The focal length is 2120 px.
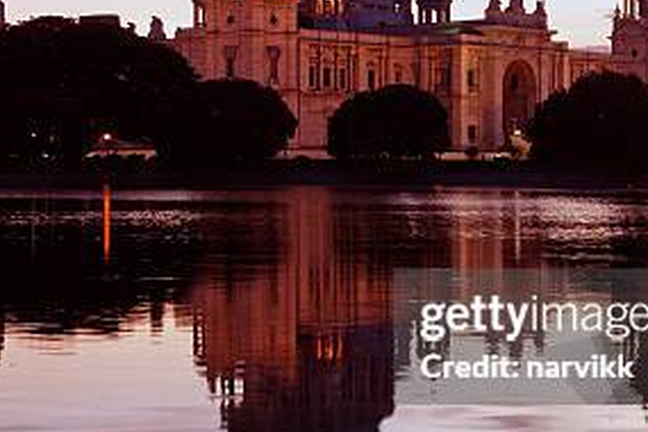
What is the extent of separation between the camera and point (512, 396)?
18.0 metres

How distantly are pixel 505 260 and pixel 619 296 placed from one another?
848 cm

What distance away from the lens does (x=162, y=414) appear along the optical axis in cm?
1700

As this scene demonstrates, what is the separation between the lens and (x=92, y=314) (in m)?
26.3

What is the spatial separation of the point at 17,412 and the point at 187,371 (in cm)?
321

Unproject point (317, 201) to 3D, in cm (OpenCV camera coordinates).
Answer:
(-25, -55, 7840)

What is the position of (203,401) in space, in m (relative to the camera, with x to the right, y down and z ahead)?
(-1.01, 1.56, 17.85)

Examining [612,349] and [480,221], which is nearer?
[612,349]

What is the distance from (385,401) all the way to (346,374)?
2016 millimetres

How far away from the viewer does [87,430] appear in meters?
16.1

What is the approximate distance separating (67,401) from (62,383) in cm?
129

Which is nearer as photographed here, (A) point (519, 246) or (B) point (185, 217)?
(A) point (519, 246)

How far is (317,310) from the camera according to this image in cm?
2680

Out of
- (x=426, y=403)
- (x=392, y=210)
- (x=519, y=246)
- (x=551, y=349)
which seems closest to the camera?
(x=426, y=403)

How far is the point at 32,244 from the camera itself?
43.6 meters

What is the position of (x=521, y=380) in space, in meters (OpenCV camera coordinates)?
(1.79, 1.49, 19.25)

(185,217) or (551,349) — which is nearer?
(551,349)

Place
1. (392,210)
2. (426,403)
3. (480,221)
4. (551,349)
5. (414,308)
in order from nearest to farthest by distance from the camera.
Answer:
1. (426,403)
2. (551,349)
3. (414,308)
4. (480,221)
5. (392,210)

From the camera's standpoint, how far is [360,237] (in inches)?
1831

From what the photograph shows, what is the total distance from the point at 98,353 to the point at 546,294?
31.9 feet

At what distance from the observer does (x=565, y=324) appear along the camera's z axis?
82.6ft

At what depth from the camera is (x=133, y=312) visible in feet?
87.4

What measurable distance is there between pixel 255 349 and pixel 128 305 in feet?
19.5
